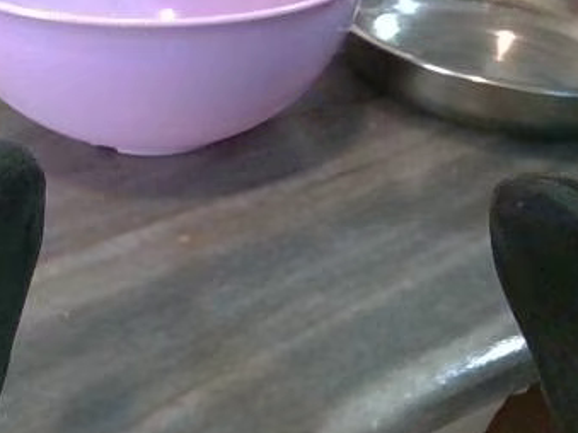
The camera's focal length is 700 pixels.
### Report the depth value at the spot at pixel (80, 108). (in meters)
Around 0.181 m.

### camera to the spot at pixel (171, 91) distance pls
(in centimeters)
About 17.6 cm.

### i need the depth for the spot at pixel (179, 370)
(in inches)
The depth is 6.0 in.

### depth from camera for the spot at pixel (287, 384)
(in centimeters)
The depth is 15.3 cm.

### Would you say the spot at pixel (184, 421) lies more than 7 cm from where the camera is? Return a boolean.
True

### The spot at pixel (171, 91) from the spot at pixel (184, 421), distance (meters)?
My estimate is 0.081 m.

